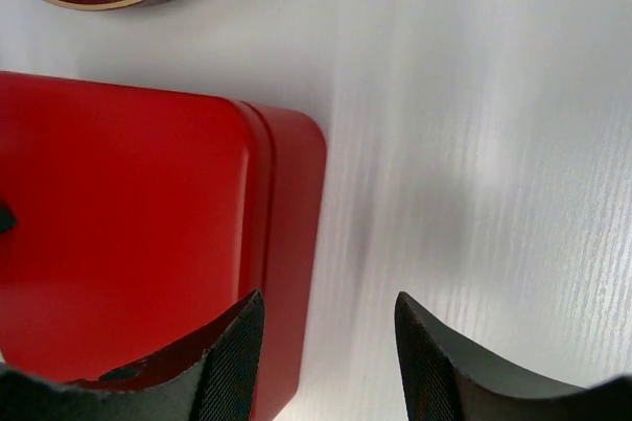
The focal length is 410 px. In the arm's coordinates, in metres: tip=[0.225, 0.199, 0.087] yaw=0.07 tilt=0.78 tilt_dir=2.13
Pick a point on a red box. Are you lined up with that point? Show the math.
Red box: pixel (161, 204)
Where the gripper would land if it went straight down: (388, 259)
Gap right in the picture ≈ -0.077 m
Gap up in the picture ≈ 0.031 m
Picture right, in the arm's axes = (cos(yaw), sin(yaw)) = (cos(0.07), sin(0.07)) = (0.998, 0.070)
Picture up, in the arm's axes = (-sin(yaw), cos(yaw)) = (-0.070, 0.998)
Move = gap right · picture right + gap up · picture up = -0.077 · (0.998, 0.070) + 0.031 · (-0.070, 0.998) = (-0.079, 0.026) m
Goal = tip + move = (0.225, 0.199) + (-0.079, 0.026) = (0.146, 0.225) m
Distance to move = √((-0.079)² + 0.026²) = 0.083 m
Lined up (within 0.02 m)? 0.083 ≥ 0.02, so no
